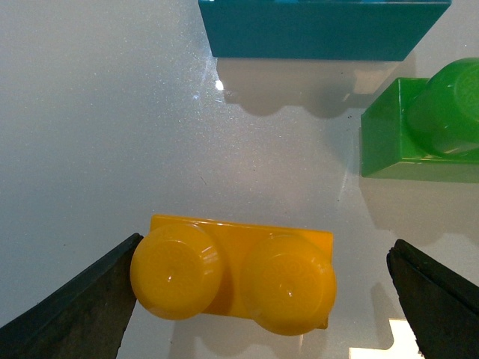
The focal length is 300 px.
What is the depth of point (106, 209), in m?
0.15
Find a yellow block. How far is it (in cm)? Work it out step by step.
Pixel: (266, 274)
Edges: (131, 265), (335, 286)
Size in pixels = √((335 − 131)² + (286 − 265)²) = 205 px
True size ≈ 5.4 cm
Distance = focal length × true size / size in pixels = 300 × 5.4 / 205 = 7.9 cm
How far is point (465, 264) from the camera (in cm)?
13.1
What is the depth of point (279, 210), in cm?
14.1
